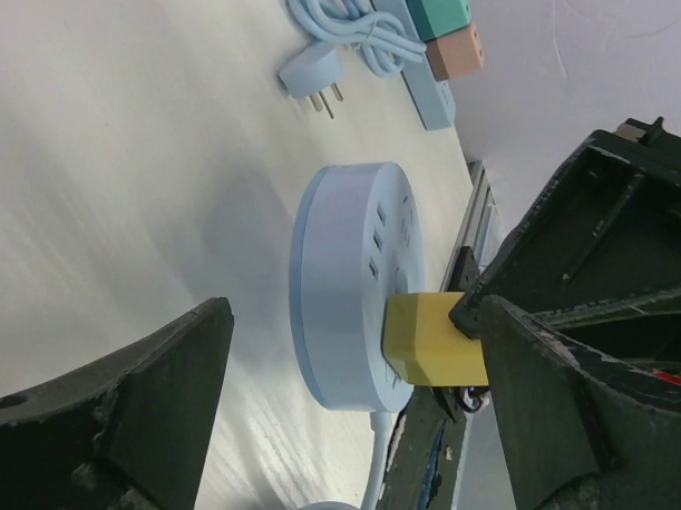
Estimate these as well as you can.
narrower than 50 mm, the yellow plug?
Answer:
Yes.
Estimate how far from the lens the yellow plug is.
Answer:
173 mm.
